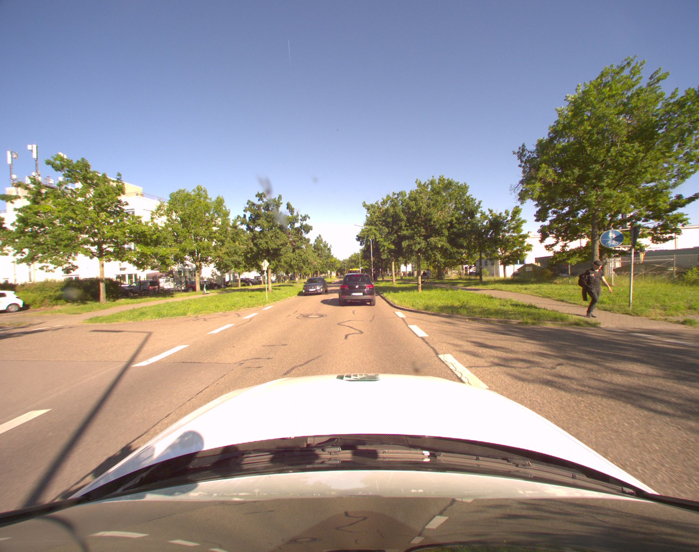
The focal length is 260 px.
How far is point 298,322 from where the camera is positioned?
8.74 m

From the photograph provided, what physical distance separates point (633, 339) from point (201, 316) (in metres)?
15.0

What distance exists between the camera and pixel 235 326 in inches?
340

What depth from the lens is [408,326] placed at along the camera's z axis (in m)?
7.75

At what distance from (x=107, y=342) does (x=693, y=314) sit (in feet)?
56.8

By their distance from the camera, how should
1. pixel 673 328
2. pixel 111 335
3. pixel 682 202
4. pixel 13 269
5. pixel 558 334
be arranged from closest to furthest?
pixel 558 334
pixel 673 328
pixel 111 335
pixel 682 202
pixel 13 269

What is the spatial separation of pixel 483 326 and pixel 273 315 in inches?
315

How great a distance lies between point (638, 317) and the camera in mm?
8092

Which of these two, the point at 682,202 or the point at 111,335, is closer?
the point at 111,335

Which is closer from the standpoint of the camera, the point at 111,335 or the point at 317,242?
the point at 111,335

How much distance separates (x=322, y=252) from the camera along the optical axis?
59182mm

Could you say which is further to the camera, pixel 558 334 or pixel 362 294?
pixel 362 294

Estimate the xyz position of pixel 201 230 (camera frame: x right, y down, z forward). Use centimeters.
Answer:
(-1608, -459, 2750)

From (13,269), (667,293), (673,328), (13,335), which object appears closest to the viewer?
(673,328)

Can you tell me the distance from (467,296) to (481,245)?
13447 millimetres

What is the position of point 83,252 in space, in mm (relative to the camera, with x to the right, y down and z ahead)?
(-16449, -1285, 15869)

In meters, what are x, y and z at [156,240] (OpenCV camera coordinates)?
(-14.47, -2.46, 19.06)

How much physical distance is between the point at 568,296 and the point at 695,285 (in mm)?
7414

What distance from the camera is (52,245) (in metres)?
14.6

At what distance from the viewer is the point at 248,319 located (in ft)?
34.0

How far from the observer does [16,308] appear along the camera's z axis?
17675mm

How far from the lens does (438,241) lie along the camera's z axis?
15.4 meters

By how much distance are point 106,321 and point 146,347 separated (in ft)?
28.7
